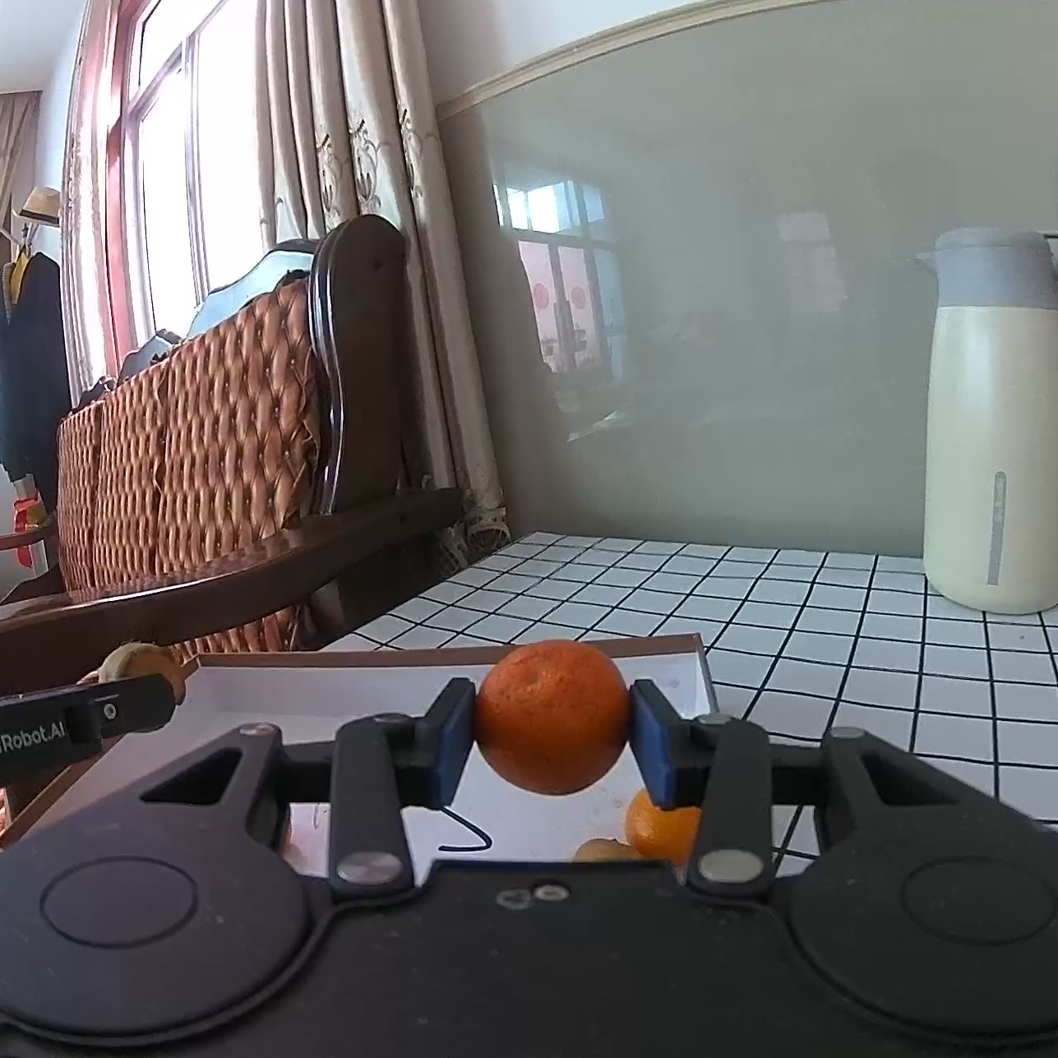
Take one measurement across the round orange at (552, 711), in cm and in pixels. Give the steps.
Real size: about 3.5 cm
Opposite edges: (552, 640), (552, 796)
Size in pixels = 796 - 640 = 156 px
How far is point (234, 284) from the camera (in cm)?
77.9
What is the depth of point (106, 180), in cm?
132.2
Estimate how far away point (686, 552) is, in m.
0.58
